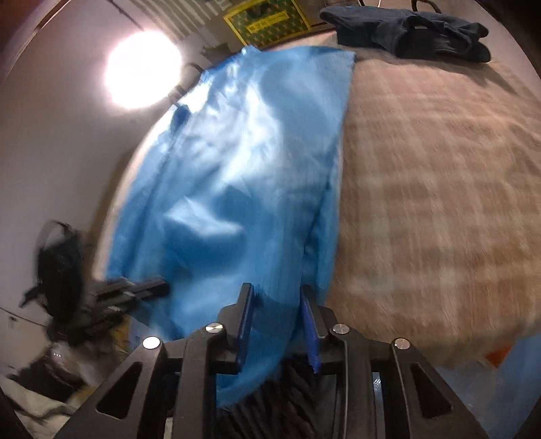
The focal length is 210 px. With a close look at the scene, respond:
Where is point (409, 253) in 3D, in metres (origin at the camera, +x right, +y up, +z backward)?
(0.098, -0.013, -0.122)

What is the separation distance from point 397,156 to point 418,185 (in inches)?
1.38

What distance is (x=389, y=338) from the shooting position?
0.358 ft

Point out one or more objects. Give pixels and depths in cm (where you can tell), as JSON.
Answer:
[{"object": "dark folded clothes", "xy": [409, 30]}, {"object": "plaid-covered bed", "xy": [439, 176], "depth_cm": 12.4}]

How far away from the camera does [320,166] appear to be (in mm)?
165

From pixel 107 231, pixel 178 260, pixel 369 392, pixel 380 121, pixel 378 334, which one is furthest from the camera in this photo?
pixel 107 231

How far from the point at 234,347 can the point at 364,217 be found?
128 mm

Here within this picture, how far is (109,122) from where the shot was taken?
1.69m

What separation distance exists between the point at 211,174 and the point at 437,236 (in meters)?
0.24

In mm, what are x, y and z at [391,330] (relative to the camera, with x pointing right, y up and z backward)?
(80, -64, -111)

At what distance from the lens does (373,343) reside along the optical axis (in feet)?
0.24

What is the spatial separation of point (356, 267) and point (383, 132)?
13.6 cm

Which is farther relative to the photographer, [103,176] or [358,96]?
[103,176]

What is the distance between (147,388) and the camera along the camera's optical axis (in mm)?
44

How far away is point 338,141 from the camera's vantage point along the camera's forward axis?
0.559 feet

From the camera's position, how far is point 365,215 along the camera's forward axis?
148mm

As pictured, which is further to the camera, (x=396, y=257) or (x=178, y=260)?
(x=178, y=260)

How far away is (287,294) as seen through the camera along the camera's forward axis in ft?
0.41
